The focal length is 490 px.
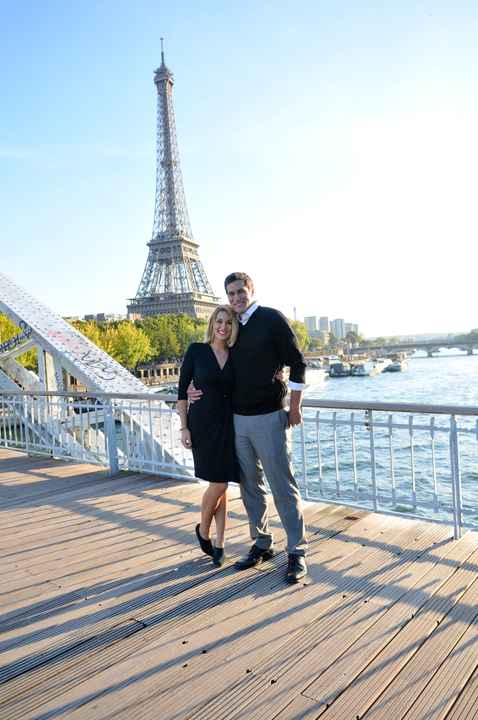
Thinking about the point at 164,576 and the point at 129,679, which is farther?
the point at 164,576

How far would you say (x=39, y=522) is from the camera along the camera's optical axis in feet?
14.3

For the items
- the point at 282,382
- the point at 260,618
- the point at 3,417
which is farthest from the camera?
the point at 3,417

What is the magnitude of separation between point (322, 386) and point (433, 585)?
5503 cm

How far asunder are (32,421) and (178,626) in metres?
5.16

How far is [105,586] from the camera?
118 inches

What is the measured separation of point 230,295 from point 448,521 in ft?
7.37

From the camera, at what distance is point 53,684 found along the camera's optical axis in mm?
2105

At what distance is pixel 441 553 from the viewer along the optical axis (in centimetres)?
314

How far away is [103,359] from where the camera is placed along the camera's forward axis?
10820mm

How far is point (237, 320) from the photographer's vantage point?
120 inches

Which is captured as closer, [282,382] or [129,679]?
[129,679]

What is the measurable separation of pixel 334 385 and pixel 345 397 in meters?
12.8

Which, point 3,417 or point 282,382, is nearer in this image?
point 282,382

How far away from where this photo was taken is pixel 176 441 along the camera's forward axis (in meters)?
8.88

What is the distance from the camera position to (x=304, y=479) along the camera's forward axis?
4.24 metres

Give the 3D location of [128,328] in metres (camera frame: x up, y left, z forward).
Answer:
(2.98, 10.43, 45.88)

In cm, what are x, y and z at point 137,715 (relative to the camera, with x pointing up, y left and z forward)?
(-137, 39, 187)

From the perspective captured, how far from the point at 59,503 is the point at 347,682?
370 centimetres

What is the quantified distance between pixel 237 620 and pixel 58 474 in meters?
4.36

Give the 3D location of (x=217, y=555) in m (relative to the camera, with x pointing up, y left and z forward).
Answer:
(-1.27, 0.14, 3.16)

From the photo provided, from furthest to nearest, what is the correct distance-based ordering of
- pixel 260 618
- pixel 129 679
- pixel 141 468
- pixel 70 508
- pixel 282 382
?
pixel 141 468, pixel 70 508, pixel 282 382, pixel 260 618, pixel 129 679

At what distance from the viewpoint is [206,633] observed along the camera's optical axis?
240 cm
